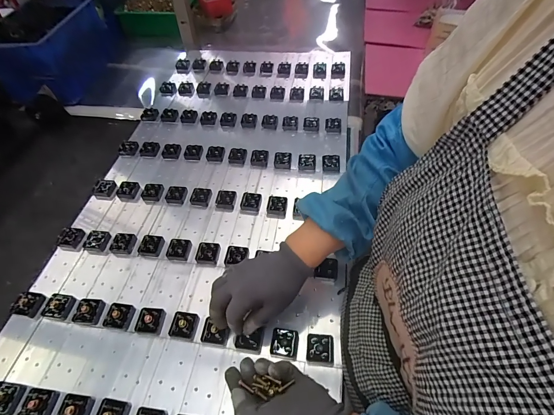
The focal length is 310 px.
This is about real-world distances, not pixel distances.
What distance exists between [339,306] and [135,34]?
118.5 centimetres

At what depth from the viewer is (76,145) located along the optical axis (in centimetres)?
76.0

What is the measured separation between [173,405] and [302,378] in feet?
0.580

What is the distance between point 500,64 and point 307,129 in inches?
20.66

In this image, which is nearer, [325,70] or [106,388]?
[106,388]

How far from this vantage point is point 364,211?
374mm

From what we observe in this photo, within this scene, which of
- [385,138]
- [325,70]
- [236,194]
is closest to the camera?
[385,138]

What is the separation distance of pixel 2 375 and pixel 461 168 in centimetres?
61.3

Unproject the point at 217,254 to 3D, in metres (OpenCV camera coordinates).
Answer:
(-0.100, 0.079, 0.520)

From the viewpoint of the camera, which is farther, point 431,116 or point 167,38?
point 167,38

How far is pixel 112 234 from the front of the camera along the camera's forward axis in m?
0.563

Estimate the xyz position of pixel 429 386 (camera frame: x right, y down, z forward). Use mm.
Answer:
(99, 116, 199)

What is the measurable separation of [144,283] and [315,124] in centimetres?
49.3

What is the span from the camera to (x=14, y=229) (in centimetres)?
61.8

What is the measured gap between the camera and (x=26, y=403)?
390 mm

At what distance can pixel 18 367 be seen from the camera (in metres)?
0.436

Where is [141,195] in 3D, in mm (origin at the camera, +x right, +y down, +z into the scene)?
(-268, -23, 611)

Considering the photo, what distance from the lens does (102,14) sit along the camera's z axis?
3.384ft

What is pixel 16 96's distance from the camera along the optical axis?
88.3 cm

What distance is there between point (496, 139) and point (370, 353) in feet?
0.821

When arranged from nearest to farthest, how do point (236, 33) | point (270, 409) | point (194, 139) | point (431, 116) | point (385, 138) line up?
1. point (431, 116)
2. point (270, 409)
3. point (385, 138)
4. point (194, 139)
5. point (236, 33)

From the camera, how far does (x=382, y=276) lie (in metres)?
0.295

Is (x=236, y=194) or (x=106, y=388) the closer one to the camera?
(x=106, y=388)
